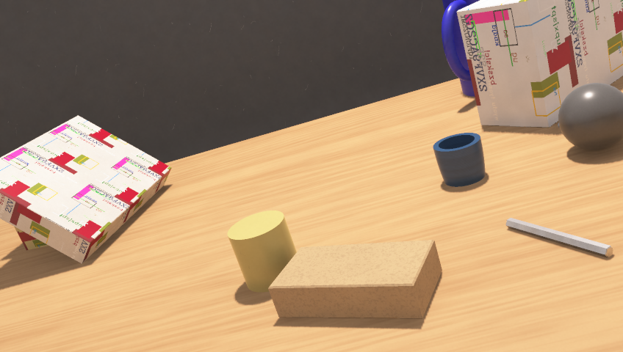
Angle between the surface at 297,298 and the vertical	0 degrees
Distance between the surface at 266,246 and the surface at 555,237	15.1 cm
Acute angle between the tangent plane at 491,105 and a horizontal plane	90 degrees
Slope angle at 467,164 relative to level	87 degrees
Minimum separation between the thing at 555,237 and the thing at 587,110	8.5 cm
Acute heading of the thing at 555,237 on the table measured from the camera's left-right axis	60 degrees
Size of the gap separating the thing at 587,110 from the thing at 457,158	5.0 cm
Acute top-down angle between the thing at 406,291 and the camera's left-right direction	25 degrees
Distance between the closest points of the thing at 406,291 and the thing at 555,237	4.8 cm
